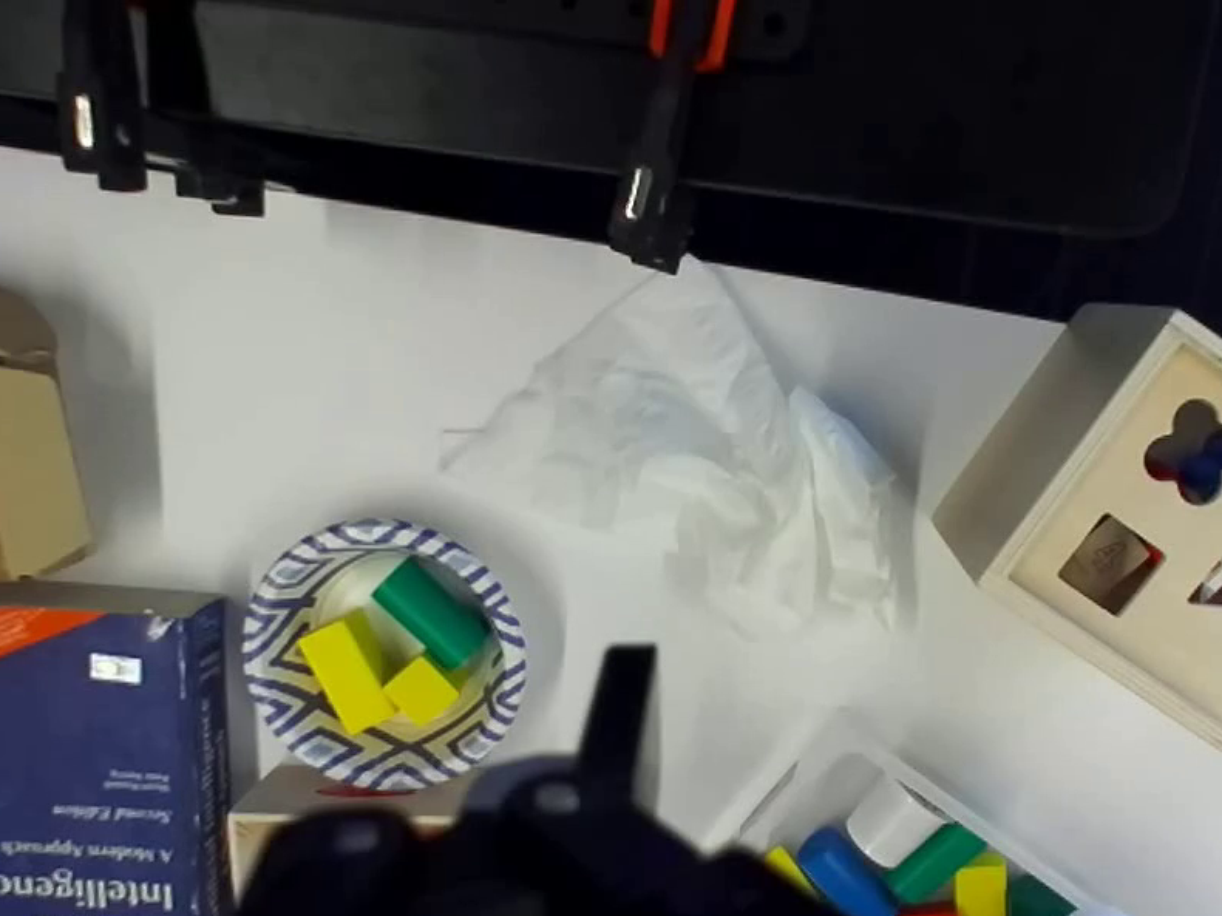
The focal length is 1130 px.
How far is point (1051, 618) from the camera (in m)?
0.488
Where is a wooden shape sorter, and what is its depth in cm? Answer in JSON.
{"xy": [1174, 532], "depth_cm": 48.2}
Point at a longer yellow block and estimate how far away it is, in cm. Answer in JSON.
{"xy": [346, 672], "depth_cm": 60.9}
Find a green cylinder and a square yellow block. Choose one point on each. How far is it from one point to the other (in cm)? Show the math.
Green cylinder: at (431, 610), depth ≈ 60.3 cm
Square yellow block: at (424, 689), depth ≈ 61.0 cm
Difference in the image plane ≈ 4.3 cm
Depth difference = 61.0 − 60.3 = 0.7 cm
Total distance = √(difference in the image plane² + depth difference²) = √(4.3² + 0.7²) = 4.4 cm
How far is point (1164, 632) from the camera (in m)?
0.494
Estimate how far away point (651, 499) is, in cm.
59.1
